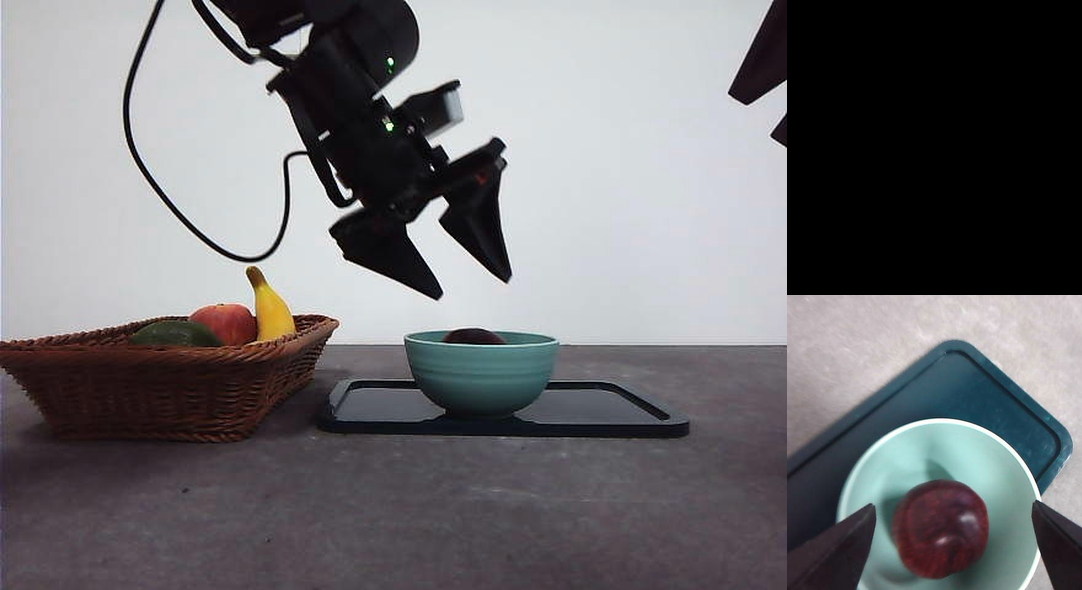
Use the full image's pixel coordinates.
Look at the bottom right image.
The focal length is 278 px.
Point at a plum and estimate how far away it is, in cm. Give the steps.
Location: (941, 528)
Edges: (895, 544), (986, 510)
Size in pixels = sqrt((986 - 895)**2 + (544 - 510)**2) = 97 px
Real size ~ 6.0 cm
Depth = focal length * real size / size in pixels = 278 * 6.0 / 97 = 17.2 cm
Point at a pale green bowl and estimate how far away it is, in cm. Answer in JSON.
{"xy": [999, 454], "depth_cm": 19.5}
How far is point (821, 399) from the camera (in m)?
0.235
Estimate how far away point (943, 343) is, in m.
0.275
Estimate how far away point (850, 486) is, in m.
0.160
